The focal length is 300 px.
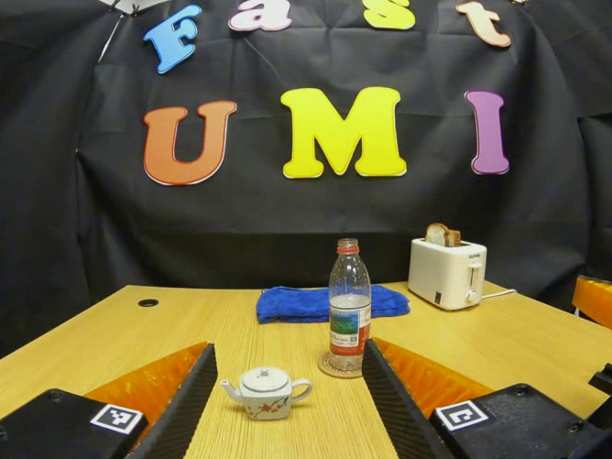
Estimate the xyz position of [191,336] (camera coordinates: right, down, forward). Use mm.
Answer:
(-204, 222, 464)

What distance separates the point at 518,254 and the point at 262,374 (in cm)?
77.4

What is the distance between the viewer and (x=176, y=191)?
733 mm

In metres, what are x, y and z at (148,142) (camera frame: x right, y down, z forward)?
(-0.463, -0.291, 0.731)

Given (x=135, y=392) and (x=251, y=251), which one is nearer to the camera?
(x=135, y=392)

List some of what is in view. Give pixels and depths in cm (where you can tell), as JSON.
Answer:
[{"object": "blue cloth", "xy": [304, 305], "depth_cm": 57.1}, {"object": "clear water bottle", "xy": [349, 308]}, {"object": "small white teapot", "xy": [267, 393], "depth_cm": 24.8}, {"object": "round coaster", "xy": [332, 370], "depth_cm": 37.2}, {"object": "wooden table", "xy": [93, 340], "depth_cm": 37.9}, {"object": "white toaster", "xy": [448, 271], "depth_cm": 54.3}]

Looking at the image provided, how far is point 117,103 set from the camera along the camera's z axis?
713 millimetres

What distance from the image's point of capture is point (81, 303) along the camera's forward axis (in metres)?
0.667

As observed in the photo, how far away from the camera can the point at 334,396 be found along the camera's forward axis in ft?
1.034

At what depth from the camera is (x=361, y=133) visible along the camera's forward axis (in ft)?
2.373

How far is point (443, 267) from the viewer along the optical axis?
1.829 ft

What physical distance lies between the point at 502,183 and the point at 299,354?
73.4 cm

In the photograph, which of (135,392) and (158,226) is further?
(158,226)

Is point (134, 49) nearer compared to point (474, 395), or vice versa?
point (474, 395)

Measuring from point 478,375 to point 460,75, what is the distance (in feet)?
2.890

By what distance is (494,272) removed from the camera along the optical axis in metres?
0.691

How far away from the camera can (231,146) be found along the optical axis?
737 mm

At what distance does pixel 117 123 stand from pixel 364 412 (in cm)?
101.2
